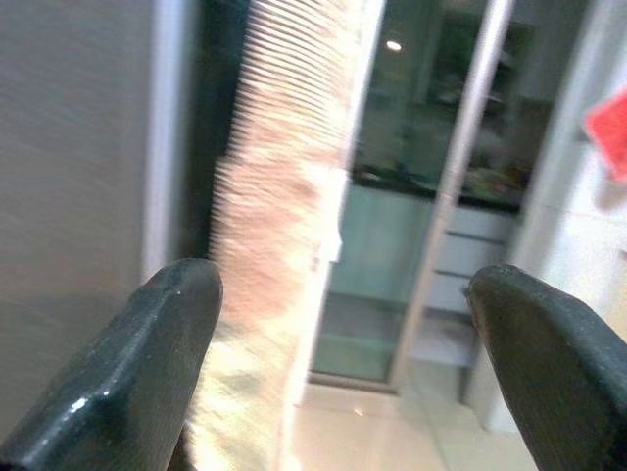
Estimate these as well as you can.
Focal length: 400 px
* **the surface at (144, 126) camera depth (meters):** 0.102
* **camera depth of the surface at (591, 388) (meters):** 0.060
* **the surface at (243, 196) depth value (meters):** 0.109
